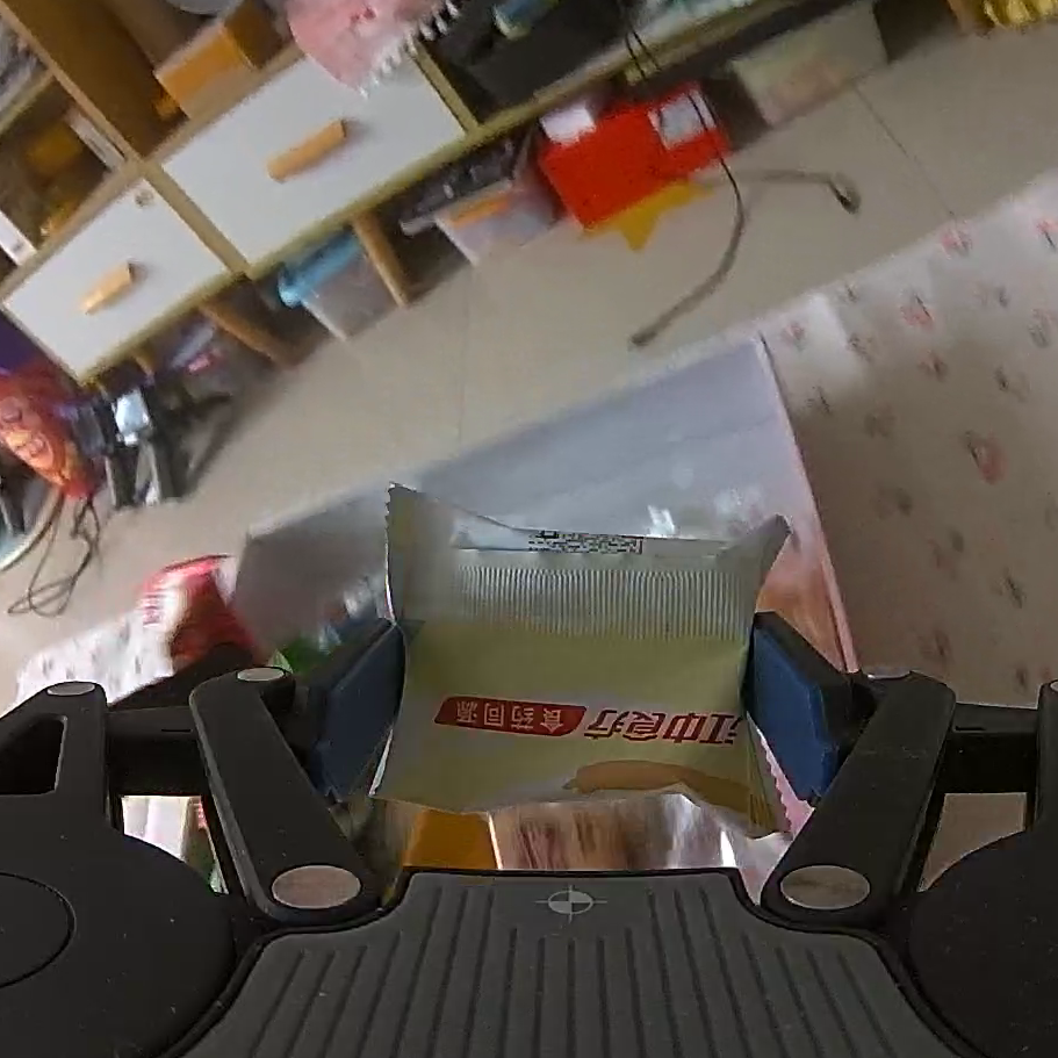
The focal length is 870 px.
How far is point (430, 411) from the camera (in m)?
1.04
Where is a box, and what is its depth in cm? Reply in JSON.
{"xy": [630, 461], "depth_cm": 34.8}
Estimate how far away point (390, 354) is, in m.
1.18
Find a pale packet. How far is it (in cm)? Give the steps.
Location: (576, 669)
Opposite edges: (573, 795), (590, 533)
Apparent size = √((590 - 573)² + (795 - 533)²) = 263 px
Physical size ≈ 4.1 cm
Depth = focal length × physical size / apparent size = 870 × 4.1 / 263 = 13.6 cm
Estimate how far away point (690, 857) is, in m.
0.22
